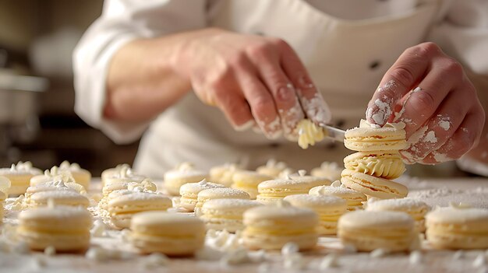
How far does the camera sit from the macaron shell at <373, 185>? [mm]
749
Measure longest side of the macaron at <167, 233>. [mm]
44
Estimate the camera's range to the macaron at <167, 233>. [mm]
623
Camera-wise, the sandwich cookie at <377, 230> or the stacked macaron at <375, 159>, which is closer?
sandwich cookie
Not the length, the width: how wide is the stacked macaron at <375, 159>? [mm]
41
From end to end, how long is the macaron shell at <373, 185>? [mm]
48
